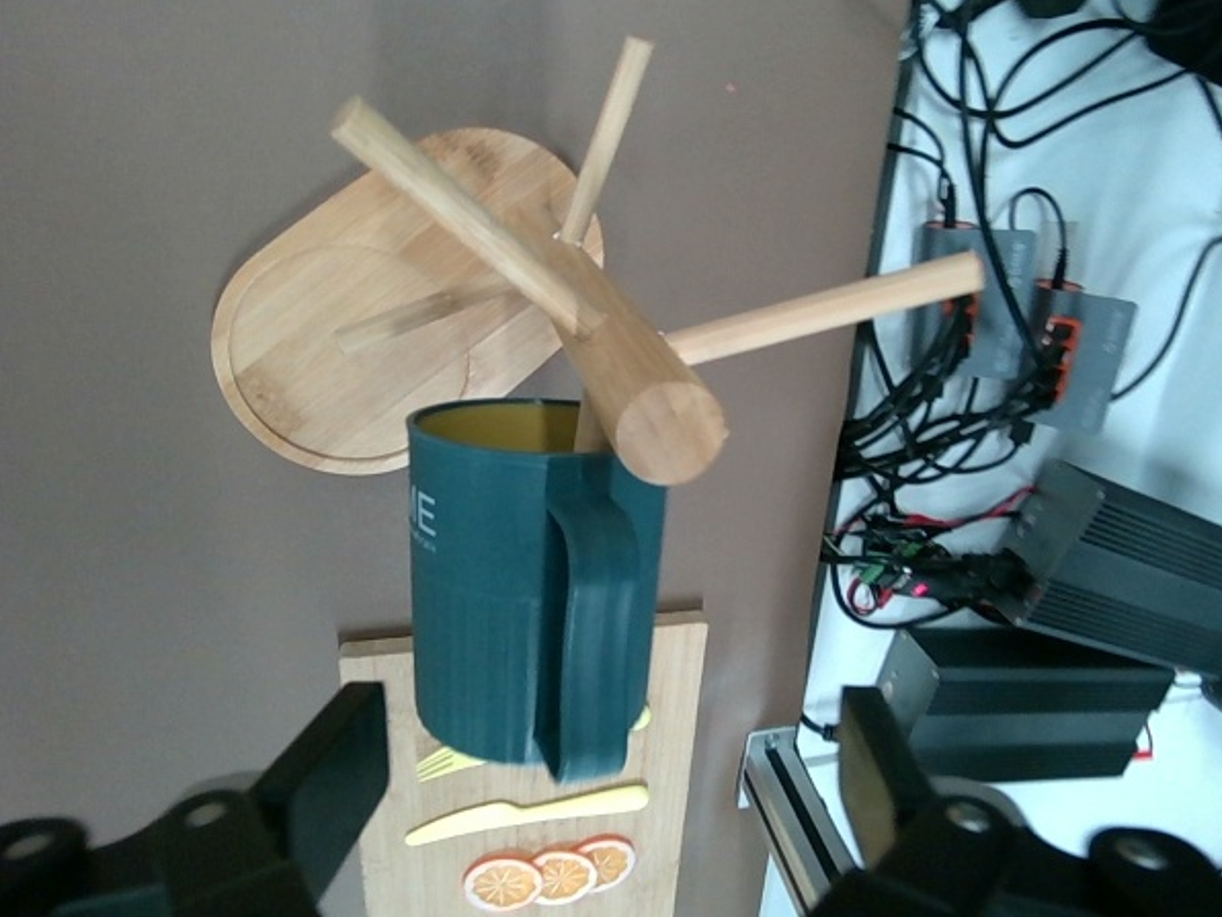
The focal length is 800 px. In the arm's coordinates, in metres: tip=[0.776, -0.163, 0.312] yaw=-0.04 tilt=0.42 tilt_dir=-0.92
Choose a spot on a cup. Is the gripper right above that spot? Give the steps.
Cup: pixel (536, 536)
Going straight down, the gripper lands at: (579, 628)
Gap right in the picture ≈ -0.007 m
Gap up in the picture ≈ 0.018 m
Picture right, in the arm's axes = (cos(yaw), sin(yaw)) = (cos(-0.04), sin(-0.04)) = (0.999, -0.040)
Picture up, in the arm's axes = (-sin(yaw), cos(yaw)) = (0.040, 0.999)
Move = gap right * picture right + gap up * picture up = -0.007 * (0.999, -0.040) + 0.018 * (0.040, 0.999) = (-0.006, 0.018) m
Goal = tip + move = (0.776, -0.163) + (-0.006, 0.018) = (0.770, -0.145) m
Distance to move = sqrt((-0.006)^2 + 0.018^2) = 0.019 m
Lined up (within 0.02 m)? 0.019 < 0.02, so yes
